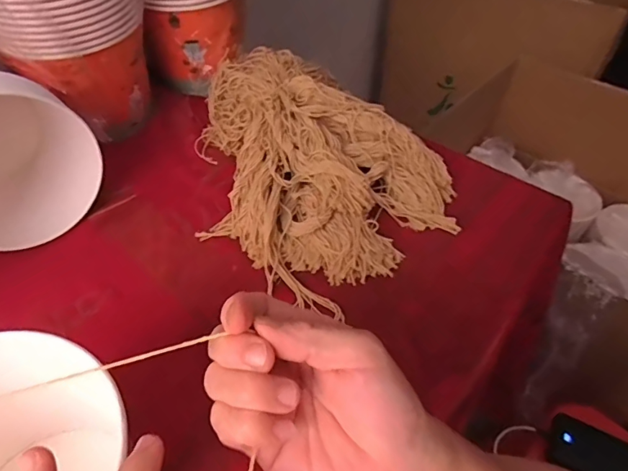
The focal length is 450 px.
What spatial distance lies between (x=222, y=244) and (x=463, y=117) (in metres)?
1.243

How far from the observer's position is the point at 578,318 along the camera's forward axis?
627mm

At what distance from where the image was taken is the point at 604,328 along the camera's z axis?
617 mm

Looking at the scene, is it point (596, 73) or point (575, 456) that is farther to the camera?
point (596, 73)

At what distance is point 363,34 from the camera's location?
180.3 cm

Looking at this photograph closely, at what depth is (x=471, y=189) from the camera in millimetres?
532

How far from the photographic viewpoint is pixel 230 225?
19.38 inches

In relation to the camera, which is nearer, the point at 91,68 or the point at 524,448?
the point at 91,68

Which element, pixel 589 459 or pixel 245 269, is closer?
pixel 245 269

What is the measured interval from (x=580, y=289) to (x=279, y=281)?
437 mm

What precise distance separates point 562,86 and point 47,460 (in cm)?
115.9

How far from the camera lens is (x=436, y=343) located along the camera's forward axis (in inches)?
16.50

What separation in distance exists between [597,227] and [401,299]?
0.753m

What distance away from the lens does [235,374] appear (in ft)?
0.693

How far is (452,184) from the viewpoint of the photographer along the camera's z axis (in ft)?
1.742

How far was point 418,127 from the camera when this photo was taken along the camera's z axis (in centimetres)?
175.8

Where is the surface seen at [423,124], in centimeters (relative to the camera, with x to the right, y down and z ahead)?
(41.3, -42.0, 172.5)

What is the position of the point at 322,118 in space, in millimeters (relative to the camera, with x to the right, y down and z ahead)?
(9, -139, 535)

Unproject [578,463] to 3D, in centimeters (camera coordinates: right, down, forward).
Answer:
(37.5, 32.4, 65.2)

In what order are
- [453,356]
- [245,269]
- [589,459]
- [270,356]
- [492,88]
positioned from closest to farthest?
[270,356]
[453,356]
[245,269]
[589,459]
[492,88]

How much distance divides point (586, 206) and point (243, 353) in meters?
1.122

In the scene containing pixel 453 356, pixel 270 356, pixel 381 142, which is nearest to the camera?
pixel 270 356

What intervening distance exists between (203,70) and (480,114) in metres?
1.030
